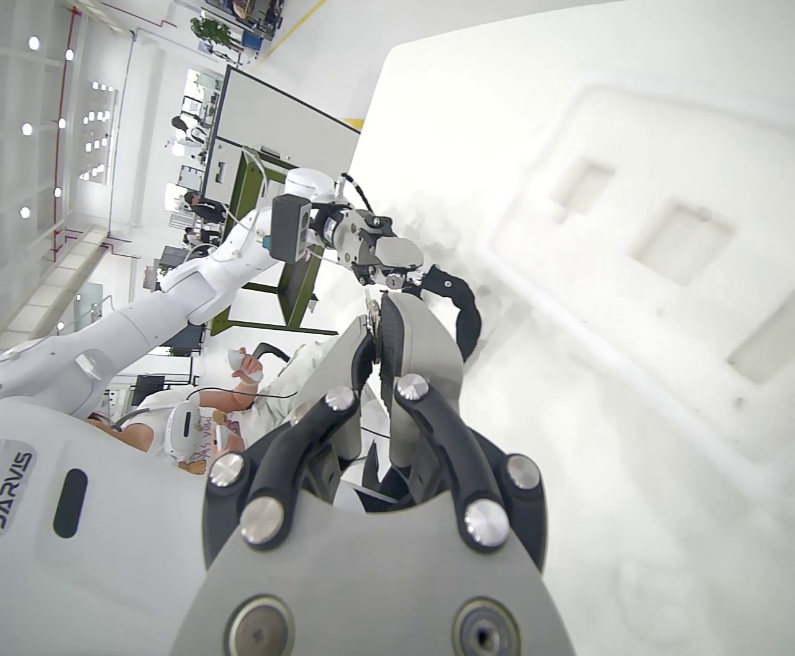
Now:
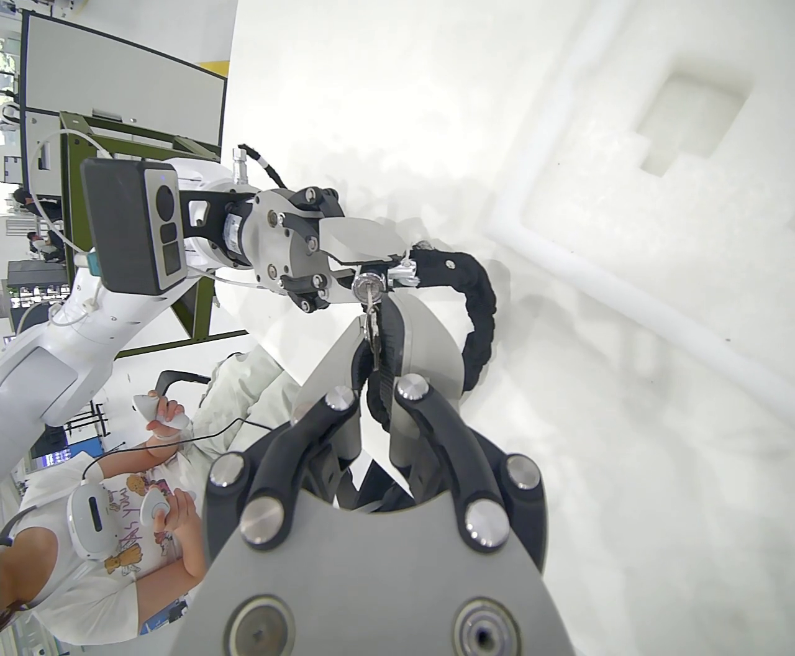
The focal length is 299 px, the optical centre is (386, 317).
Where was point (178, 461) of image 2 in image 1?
[251, 412]
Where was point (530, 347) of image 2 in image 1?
[497, 335]
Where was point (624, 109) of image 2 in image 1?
[548, 186]
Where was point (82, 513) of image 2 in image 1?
[179, 421]
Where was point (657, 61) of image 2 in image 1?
[568, 159]
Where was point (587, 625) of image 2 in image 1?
hidden
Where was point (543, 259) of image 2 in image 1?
[497, 269]
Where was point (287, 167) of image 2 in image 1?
[379, 204]
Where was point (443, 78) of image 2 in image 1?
[475, 160]
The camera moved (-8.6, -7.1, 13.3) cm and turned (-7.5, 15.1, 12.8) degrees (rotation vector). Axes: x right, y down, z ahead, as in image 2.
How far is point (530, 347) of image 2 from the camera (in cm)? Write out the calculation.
In image 1: (497, 335)
Lens distortion: small
Corrected for the turn = (497, 335) rotated by (7.5, -15.1, -12.8) degrees = (411, 281)
Shift in x = 411 - 530 = -119 px
Pixels from centre = 411 - 386 = 25 px
Depth = (focal length * move right - pixels from centre * move ahead) / shift = (299 * (-8.6) - 25 * 13.3) / (-119) = (-2571.4 - 332.5) / (-119) = -2903.9 / (-119) = 24.4 cm
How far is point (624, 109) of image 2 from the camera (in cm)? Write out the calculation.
In image 1: (548, 186)
Lens distortion: too large to triangulate
Depth ~ 15.1 cm
